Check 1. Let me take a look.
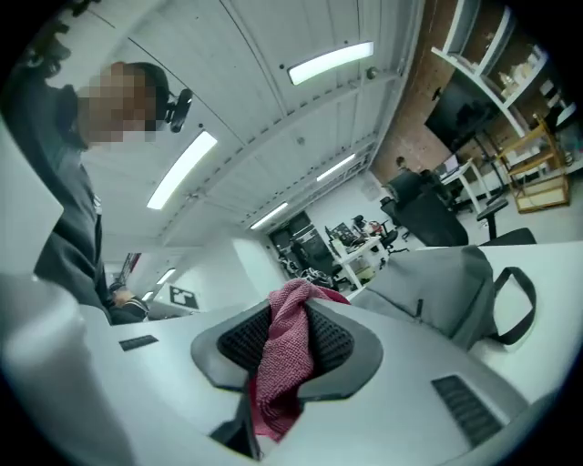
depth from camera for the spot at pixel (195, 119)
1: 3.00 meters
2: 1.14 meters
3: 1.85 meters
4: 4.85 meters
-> 2: 1.14 meters
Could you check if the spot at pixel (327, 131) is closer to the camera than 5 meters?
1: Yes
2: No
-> 1: Yes
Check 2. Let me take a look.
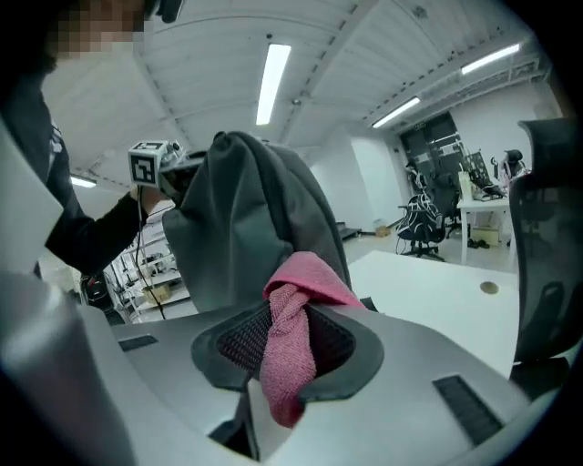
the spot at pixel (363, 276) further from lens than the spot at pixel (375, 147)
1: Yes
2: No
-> 2: No
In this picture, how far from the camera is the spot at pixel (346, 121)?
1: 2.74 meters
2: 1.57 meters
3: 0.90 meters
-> 1: 2.74 meters
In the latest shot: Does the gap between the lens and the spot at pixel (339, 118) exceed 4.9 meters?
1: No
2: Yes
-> 1: No
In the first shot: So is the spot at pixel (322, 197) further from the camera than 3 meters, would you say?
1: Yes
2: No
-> 1: Yes
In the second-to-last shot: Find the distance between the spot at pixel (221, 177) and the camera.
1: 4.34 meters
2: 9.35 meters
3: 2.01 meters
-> 3: 2.01 meters
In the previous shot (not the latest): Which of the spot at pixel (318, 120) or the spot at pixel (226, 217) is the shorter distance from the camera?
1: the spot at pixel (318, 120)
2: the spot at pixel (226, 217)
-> 1: the spot at pixel (318, 120)
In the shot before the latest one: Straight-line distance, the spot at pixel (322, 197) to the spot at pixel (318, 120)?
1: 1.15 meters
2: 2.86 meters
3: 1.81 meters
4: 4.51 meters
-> 2: 2.86 meters
